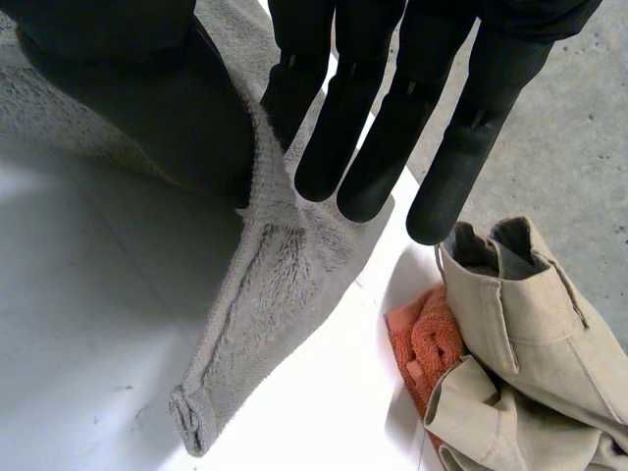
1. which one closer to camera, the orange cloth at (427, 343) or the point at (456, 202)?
point at (456, 202)
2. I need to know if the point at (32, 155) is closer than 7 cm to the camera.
no
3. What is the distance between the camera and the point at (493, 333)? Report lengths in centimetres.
22.0
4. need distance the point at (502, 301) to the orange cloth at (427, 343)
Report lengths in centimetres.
8.0
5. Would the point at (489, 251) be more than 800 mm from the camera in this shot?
no
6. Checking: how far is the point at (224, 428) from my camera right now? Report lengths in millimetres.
153
